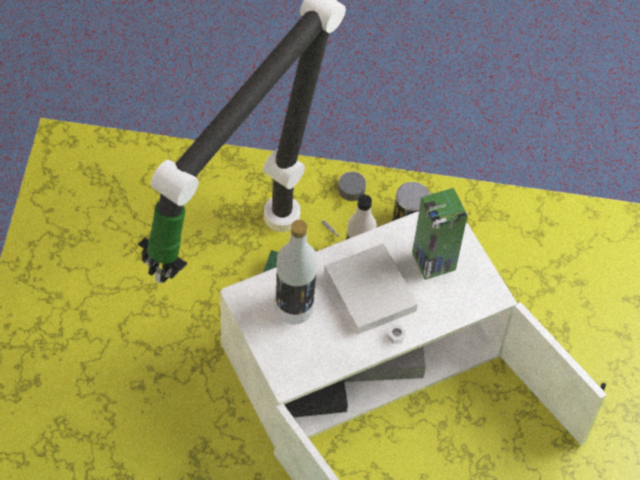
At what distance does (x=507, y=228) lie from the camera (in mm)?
3715

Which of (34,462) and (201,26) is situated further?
(201,26)

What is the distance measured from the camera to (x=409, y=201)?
3.610m

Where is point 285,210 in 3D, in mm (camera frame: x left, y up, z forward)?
(74, 63, 3640)

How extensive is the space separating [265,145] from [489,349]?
57.57 inches

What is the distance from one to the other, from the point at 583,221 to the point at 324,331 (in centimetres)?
74.3

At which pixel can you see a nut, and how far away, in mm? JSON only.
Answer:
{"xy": [393, 337], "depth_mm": 3291}

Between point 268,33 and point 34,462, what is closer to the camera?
point 34,462

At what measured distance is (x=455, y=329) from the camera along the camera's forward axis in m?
3.326

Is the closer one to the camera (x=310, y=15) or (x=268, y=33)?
(x=310, y=15)

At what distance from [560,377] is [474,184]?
1.927ft

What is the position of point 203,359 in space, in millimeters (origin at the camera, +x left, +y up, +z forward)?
(241, -248, 3514)

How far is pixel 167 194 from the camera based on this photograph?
121.73 inches

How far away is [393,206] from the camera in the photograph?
373.3cm

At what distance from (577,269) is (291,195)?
2.101 ft

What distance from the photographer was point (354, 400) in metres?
3.466

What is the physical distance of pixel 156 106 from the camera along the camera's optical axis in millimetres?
4874

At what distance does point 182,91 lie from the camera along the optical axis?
490.6 centimetres
